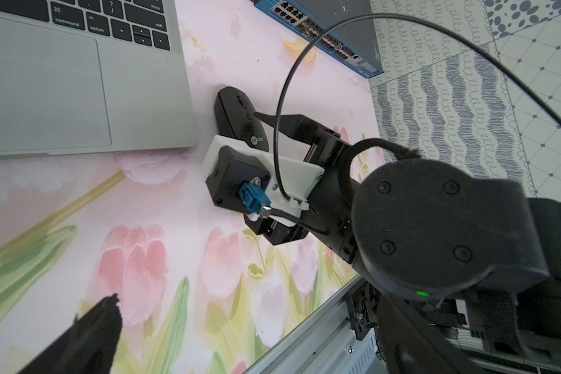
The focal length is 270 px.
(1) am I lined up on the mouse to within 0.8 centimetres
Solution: no
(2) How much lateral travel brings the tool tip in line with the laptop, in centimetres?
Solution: Just about 15.5 centimetres to the left.
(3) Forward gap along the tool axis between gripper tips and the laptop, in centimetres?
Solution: 13.6 centimetres or so.
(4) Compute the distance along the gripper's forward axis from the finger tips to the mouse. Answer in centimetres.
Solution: The mouse: 21.9 centimetres.
